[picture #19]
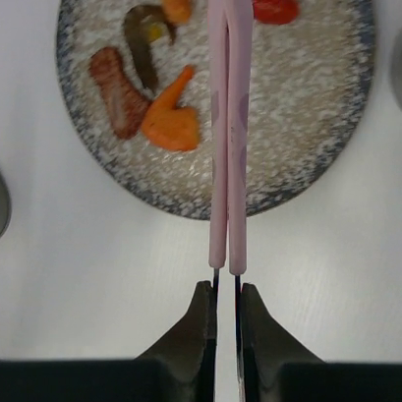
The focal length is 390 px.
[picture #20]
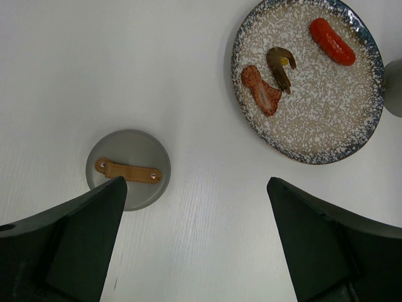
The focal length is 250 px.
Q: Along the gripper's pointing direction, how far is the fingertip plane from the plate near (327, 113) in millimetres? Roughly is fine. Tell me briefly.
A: Approximately 225 mm.
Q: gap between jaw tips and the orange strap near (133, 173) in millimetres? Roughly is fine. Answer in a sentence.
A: The fingertips are 177 mm from the orange strap near (133, 173).
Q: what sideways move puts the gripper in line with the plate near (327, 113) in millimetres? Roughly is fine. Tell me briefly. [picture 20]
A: Just about 205 mm right.
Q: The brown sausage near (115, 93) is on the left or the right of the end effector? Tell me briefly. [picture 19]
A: Left, as far as I can tell.
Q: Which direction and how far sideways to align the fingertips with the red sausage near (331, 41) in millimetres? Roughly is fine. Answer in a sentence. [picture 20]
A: That's 199 mm right.
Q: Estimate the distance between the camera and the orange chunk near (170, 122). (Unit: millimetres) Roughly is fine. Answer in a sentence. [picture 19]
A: That's 328 mm.
